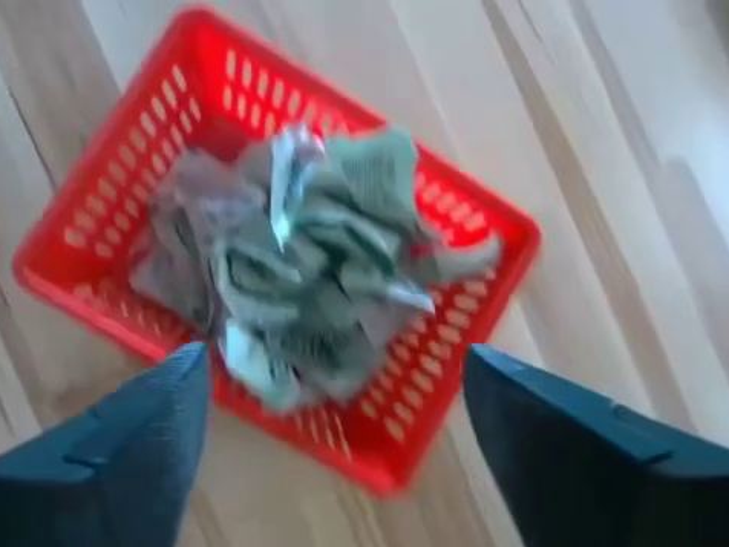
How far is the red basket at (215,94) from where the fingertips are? approximately 13.9 centimeters
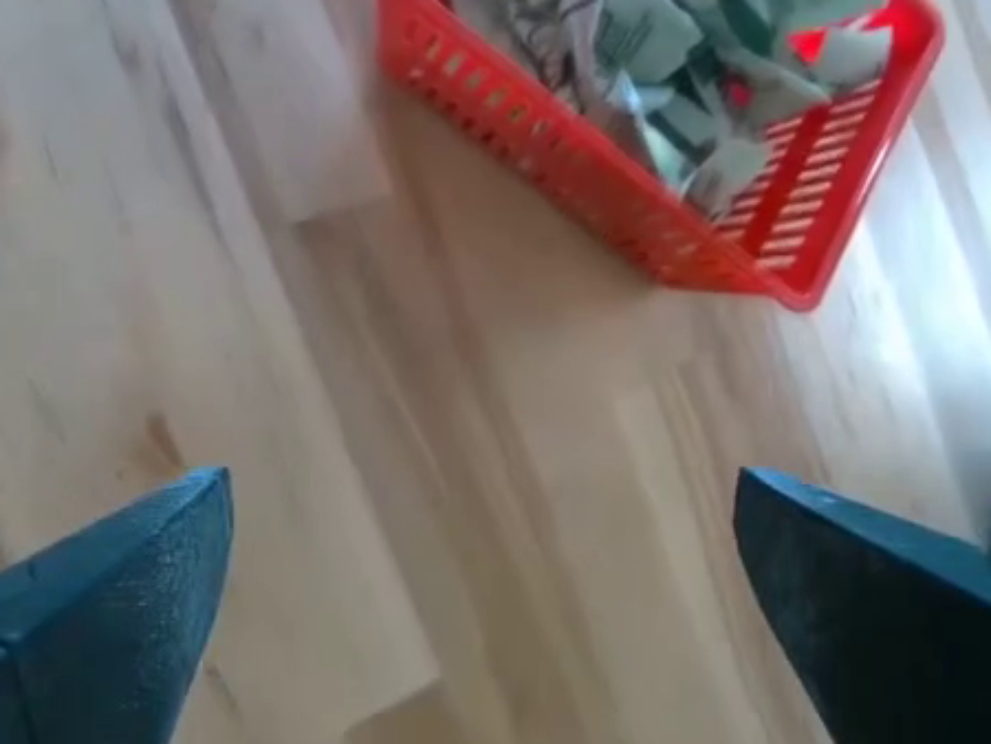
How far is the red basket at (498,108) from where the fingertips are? approximately 12.6 centimeters
